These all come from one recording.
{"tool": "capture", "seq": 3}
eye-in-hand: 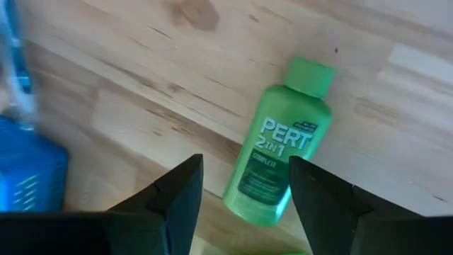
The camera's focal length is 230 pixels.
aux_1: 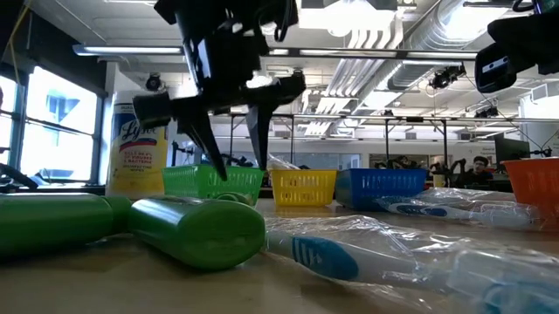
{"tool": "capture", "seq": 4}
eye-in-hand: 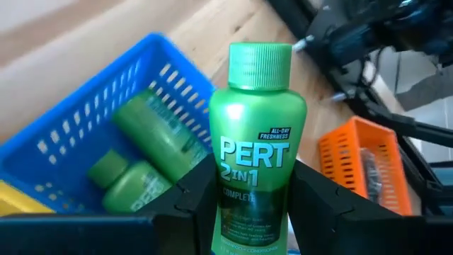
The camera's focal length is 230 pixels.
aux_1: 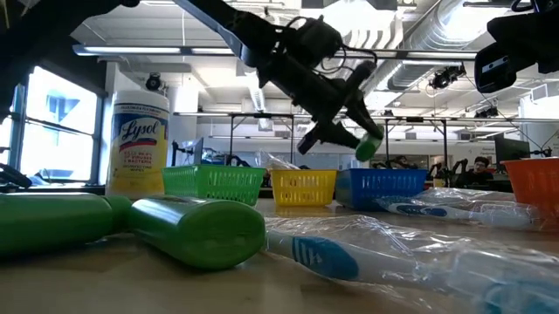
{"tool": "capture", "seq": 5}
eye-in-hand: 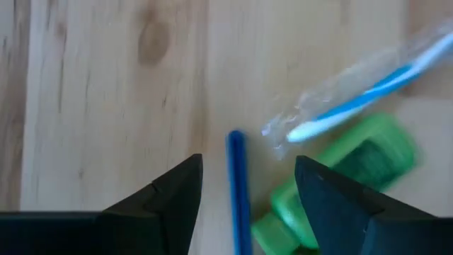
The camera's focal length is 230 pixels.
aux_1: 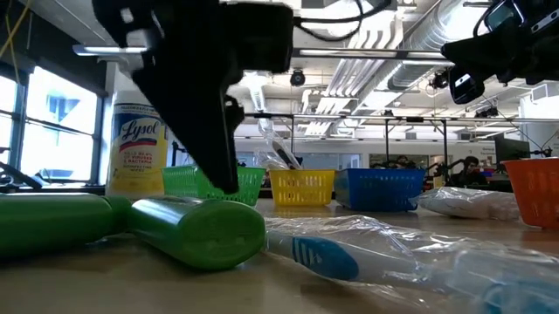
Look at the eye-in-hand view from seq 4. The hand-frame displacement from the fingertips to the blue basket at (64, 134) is 93 mm to the left, 14 mm up and 11 mm forward.
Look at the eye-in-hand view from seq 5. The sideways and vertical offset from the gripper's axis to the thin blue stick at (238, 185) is 4 mm to the left and 19 mm down.
